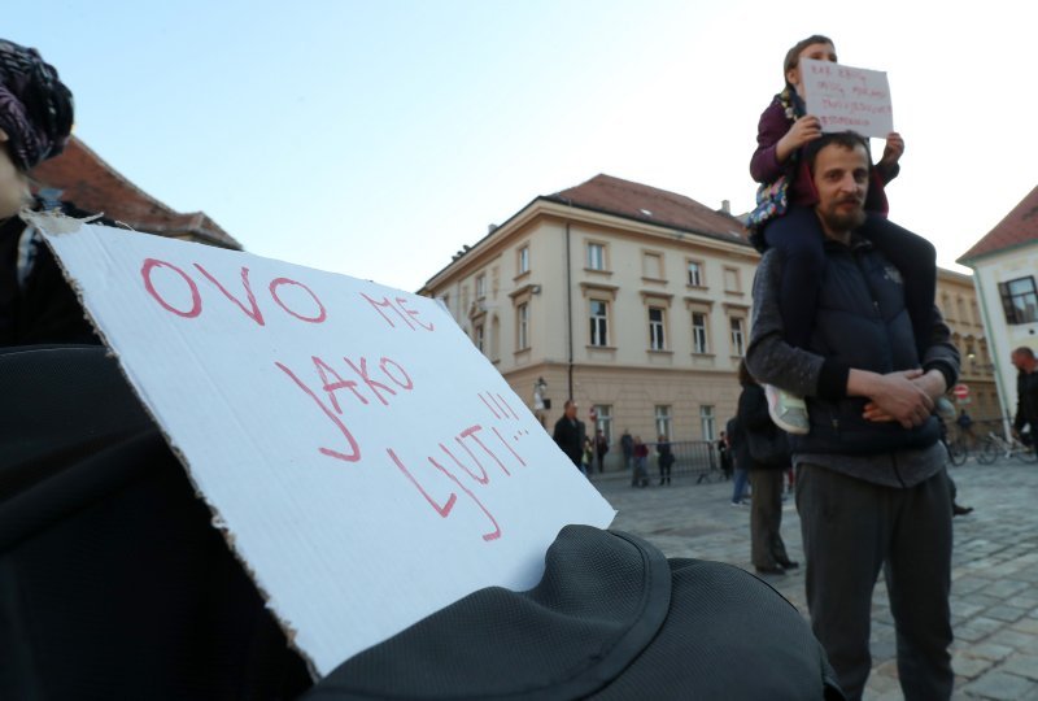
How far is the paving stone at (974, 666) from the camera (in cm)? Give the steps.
Opposite edges: (953, 655), (996, 661)
True size ≈ 16.7 cm
Size in the image = √((996 − 953)² + (661 − 655)²) = 43 px
Focal length ≈ 540 px
Depth = focal length × true size ÷ size in the image = 540 × 16.7 ÷ 43 = 209.7 cm
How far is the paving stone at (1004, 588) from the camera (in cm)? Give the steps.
Opposite edges: (978, 596), (1025, 582)
True size ≈ 26.7 cm
Size in the image = √((1025 − 978)² + (596 − 582)²) = 49 px
Depth = focal length × true size ÷ size in the image = 540 × 26.7 ÷ 49 = 294.2 cm
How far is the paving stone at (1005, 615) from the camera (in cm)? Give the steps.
Opposite edges: (983, 617), (1032, 611)
True size ≈ 23.3 cm
Size in the image = √((1032 − 983)² + (617 − 611)²) = 49 px
Depth = focal length × true size ÷ size in the image = 540 × 23.3 ÷ 49 = 256.8 cm
